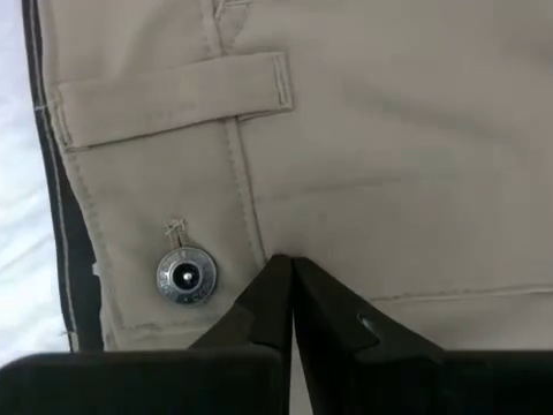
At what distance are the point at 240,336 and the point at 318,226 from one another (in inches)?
2.41

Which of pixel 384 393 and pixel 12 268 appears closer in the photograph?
pixel 384 393

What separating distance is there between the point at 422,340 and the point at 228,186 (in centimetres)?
7.2

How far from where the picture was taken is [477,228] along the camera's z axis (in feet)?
0.40

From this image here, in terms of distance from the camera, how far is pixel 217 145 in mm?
115

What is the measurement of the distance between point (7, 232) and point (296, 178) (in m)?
0.10

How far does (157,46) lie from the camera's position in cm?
11.4

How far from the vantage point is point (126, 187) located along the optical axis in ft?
0.37

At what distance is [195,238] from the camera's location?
0.378ft

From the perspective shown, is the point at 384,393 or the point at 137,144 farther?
the point at 137,144

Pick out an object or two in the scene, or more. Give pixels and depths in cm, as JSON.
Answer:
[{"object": "metal button", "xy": [186, 277], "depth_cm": 11.2}, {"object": "waistband", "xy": [265, 231], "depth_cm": 11.7}]

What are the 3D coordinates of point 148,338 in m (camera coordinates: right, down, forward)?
(-0.040, 0.041, 0.114)

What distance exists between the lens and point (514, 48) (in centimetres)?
12.1

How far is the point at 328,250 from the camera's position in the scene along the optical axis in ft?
0.39

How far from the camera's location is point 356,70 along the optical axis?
11.7 centimetres

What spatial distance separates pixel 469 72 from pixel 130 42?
10.6 cm

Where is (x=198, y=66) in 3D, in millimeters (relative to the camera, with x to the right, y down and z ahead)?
(-24, -43, 114)

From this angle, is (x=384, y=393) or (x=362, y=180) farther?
(x=362, y=180)
